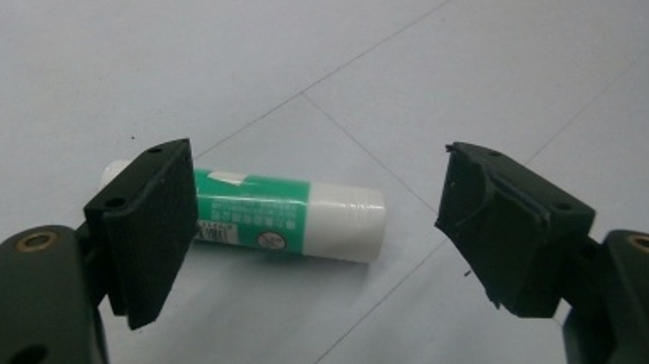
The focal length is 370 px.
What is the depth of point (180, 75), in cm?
18.1
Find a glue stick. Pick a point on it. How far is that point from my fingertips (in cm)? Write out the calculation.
Where the fingertips would meet: at (311, 184), depth: about 10.8 cm
Glue stick: at (275, 219), depth: about 12.0 cm
Forward = object depth - fingertip depth = 12.0 - 10.8 = 1.2 cm
Right of the fingertips: about -1.1 cm
Down from the fingertips: about 1.1 cm
Distance = sqrt(forward^2 + right^2 + down^2) = sqrt(1.2^2 + (-1.1)^2 + 1.1^2) = 2.0 cm
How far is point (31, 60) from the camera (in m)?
0.183
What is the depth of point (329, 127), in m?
0.167
